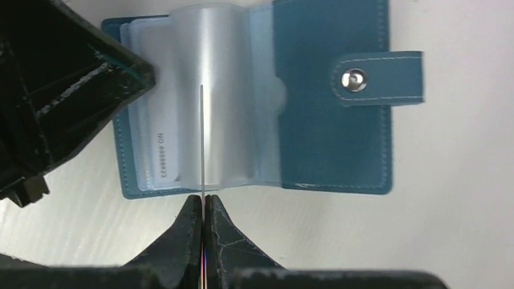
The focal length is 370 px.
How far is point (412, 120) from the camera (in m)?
0.242
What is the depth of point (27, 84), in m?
0.132
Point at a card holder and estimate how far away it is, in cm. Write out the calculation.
Pixel: (287, 62)
Edges: (257, 6), (279, 186)
Size in the image = √((279 − 257)² + (186 − 6)²) = 181 px
Actual size ≈ 9.8 cm
Distance = focal length × actual size ÷ size in the image = 370 × 9.8 ÷ 181 = 20.0 cm
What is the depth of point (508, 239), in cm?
27.2
